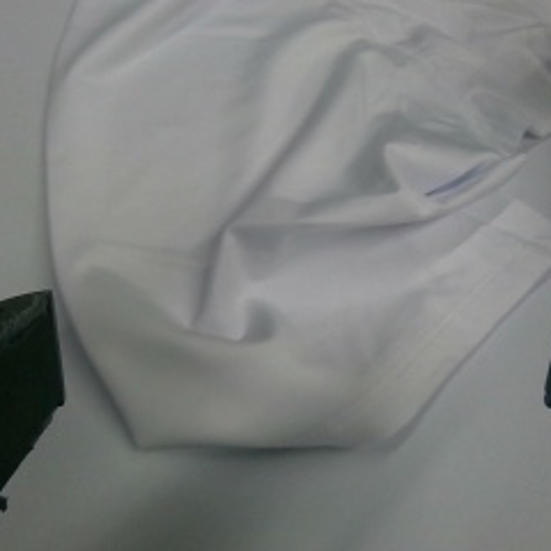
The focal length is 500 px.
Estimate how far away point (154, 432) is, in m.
0.140
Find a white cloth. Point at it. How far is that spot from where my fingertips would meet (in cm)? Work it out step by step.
Where the fingertips would meet: pixel (302, 308), depth ~ 11.4 cm
White cloth: pixel (297, 258), depth ~ 18.5 cm
Ahead = object depth - fingertip depth = 18.5 - 11.4 = 7.1 cm
Right of the fingertips ~ 0.4 cm
Down from the fingertips ~ -1.4 cm
Total distance = sqrt(ahead**2 + right**2 + down**2) = sqrt(7.1**2 + 0.4**2 + (-1.4)**2) = 7.2 cm
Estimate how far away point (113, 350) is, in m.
0.151
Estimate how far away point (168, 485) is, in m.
0.136
